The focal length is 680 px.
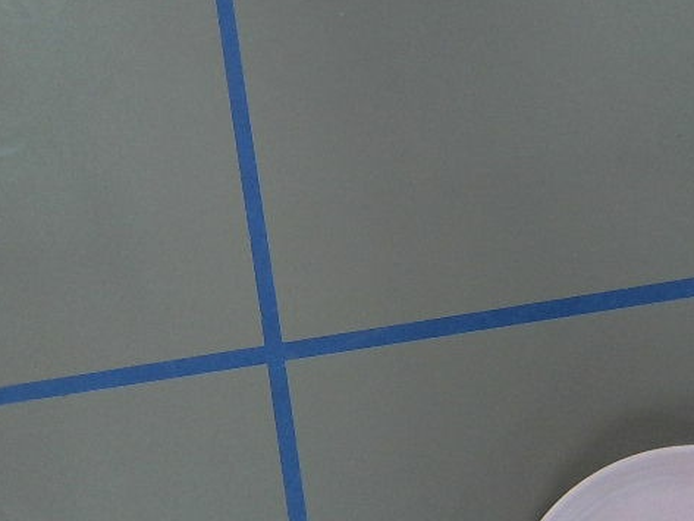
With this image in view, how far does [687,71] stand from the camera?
0.368m

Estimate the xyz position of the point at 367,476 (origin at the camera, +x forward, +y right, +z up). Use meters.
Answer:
(0.373, 0.011, -0.117)

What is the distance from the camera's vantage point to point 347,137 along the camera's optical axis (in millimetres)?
388

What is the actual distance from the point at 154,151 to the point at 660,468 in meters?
0.324

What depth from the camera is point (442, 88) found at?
1.258 feet

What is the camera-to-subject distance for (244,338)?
38.7 centimetres

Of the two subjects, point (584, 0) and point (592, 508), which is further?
point (584, 0)

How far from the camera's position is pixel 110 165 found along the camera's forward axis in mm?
404

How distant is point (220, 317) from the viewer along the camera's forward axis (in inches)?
15.32

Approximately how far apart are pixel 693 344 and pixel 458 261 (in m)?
0.131

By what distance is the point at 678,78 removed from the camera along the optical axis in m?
0.368

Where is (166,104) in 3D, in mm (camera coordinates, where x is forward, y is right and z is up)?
(402, -106, 92)

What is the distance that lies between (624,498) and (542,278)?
11.9 cm

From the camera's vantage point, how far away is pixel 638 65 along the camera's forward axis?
37.1 cm

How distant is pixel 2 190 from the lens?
0.411 meters

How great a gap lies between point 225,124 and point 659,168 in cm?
24.6

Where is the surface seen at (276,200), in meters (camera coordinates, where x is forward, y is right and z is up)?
(0.390, -0.040, 0.035)

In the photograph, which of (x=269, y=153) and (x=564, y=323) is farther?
(x=269, y=153)

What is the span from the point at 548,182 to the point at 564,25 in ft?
0.297

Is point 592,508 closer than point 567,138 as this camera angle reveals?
Yes

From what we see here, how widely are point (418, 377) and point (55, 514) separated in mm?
219
